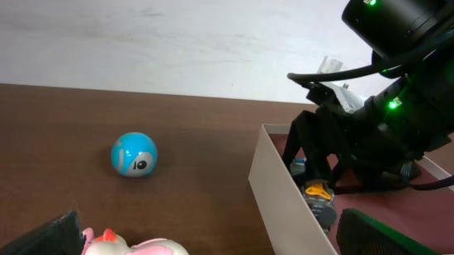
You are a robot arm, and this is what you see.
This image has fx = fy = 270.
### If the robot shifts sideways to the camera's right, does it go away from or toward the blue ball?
away from

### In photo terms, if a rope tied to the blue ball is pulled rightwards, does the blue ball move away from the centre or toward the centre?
toward the centre

